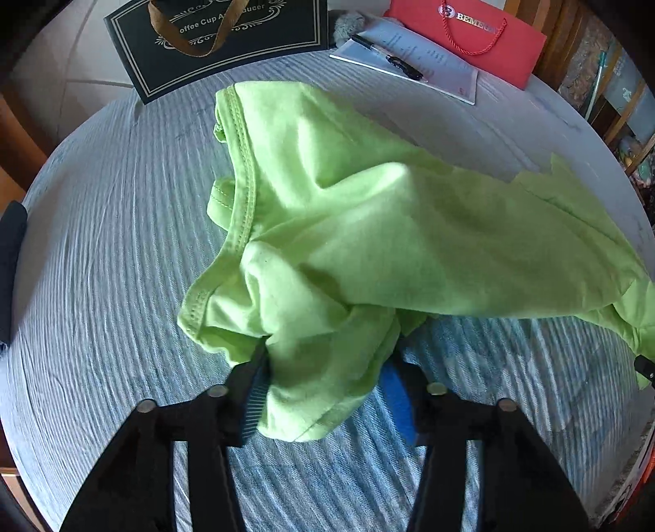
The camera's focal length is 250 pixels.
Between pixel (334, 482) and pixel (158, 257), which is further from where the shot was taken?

Pixel (158, 257)

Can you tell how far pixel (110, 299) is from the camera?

0.135 m

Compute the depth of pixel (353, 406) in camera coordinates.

0.105 m

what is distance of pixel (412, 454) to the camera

0.126 m

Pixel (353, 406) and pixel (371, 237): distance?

0.076 m

